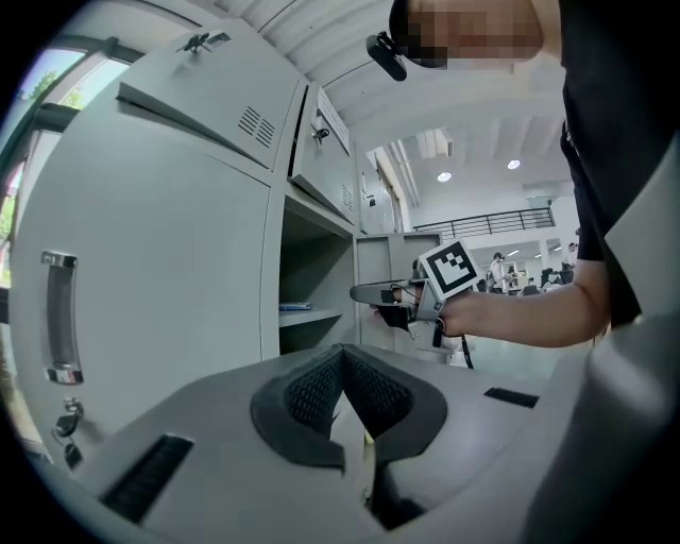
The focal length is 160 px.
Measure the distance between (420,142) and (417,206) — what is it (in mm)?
1946

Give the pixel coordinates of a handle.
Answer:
[62, 316]

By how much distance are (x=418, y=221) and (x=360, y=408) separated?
541.5 centimetres

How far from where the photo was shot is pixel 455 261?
179mm

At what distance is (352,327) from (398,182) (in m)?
4.72

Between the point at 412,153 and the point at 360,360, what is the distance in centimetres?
487.3

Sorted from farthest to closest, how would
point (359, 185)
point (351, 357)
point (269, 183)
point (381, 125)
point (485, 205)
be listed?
1. point (485, 205)
2. point (381, 125)
3. point (359, 185)
4. point (269, 183)
5. point (351, 357)

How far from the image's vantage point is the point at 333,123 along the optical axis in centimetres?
38.9

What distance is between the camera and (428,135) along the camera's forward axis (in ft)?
9.19

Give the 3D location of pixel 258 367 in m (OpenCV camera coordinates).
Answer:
(-0.045, 0.053, 0.075)

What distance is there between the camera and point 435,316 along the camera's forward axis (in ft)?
0.62

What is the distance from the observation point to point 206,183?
141 mm

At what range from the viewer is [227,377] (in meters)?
0.06

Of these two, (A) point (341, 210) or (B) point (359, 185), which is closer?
(A) point (341, 210)

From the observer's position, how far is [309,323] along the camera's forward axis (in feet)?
1.76

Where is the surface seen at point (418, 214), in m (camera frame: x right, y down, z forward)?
(2.414, -1.800, 4.625)

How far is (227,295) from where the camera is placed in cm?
16.1
